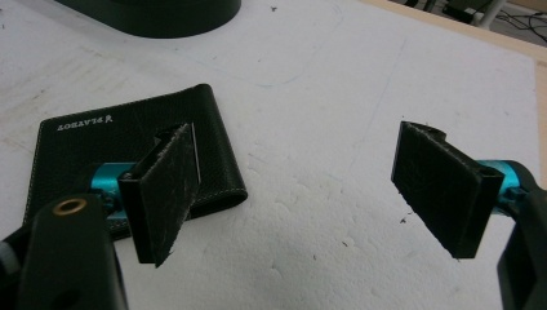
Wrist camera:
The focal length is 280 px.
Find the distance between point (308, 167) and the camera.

0.189 metres.

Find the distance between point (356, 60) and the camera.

0.266 metres.

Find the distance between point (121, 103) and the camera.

0.199 metres.

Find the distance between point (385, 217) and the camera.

0.170 metres.

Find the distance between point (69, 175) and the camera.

0.161 metres.

